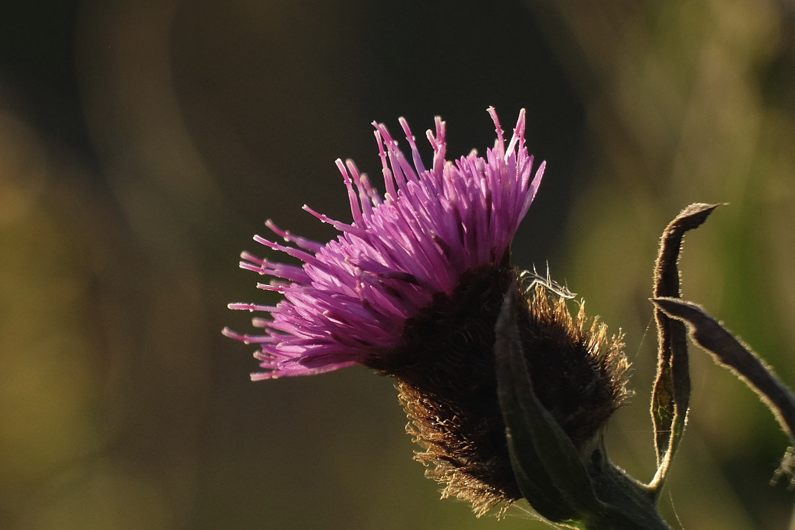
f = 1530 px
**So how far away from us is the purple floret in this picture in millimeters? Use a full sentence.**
The distance from the camera to the purple floret comes out to 130 millimetres.

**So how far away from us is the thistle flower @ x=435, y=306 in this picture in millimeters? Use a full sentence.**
The distance from the camera to the thistle flower @ x=435, y=306 comes out to 130 millimetres.

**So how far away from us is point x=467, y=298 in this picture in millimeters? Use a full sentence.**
The distance from the camera to point x=467, y=298 comes out to 130 millimetres.

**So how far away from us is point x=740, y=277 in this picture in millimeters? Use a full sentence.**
The distance from the camera to point x=740, y=277 comes out to 172 millimetres.

